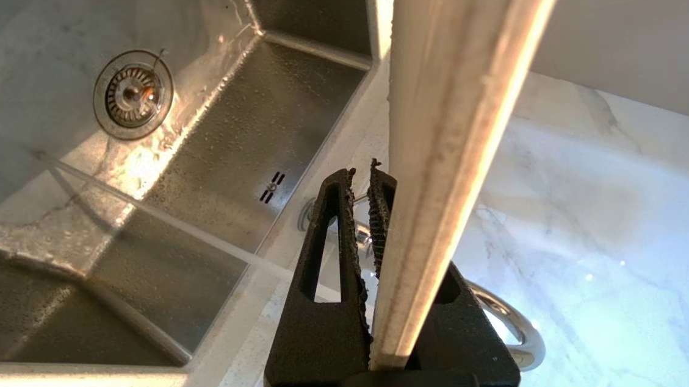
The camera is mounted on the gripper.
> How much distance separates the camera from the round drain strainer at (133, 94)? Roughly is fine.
46 centimeters.
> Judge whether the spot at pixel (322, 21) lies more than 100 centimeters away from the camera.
Nope.
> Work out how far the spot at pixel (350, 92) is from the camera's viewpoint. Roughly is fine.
59 centimeters.
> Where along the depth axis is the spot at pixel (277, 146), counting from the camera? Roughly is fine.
55 centimeters.
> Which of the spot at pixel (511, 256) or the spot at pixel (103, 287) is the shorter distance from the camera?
The spot at pixel (103, 287).
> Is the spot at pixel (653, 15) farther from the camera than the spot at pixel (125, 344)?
Yep.
